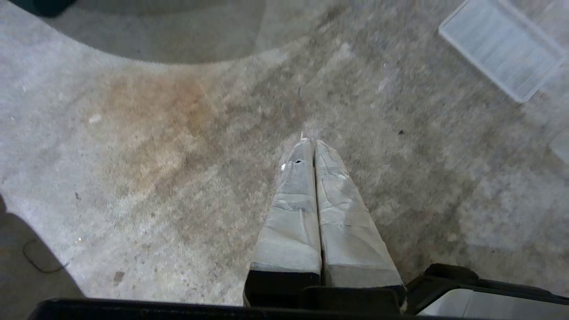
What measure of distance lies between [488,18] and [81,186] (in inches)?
40.23

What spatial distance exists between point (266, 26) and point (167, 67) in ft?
0.81

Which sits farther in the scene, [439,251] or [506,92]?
[506,92]

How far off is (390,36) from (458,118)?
249 millimetres

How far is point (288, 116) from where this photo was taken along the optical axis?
646 millimetres

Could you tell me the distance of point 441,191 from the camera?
63.1 cm

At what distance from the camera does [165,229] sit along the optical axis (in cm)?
59.8

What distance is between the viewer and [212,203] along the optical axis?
60.9 centimetres

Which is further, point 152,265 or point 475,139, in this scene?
point 475,139

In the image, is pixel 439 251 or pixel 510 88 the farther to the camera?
pixel 510 88

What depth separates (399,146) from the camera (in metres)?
0.64

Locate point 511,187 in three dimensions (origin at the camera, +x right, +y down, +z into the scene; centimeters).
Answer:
(51.1, 5.0, 63.8)

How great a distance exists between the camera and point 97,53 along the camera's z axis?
65.6 centimetres

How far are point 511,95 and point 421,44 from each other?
0.24m

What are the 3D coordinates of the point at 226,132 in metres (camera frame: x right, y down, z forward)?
(-0.126, -0.071, 0.635)

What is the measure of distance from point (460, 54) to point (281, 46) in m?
0.43

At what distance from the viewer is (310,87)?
0.66 m

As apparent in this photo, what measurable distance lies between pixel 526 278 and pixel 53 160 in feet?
3.42

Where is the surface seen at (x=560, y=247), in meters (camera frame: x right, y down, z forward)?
(0.602, 0.178, 0.621)

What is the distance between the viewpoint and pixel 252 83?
655mm

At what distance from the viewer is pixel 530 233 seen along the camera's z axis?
624 mm
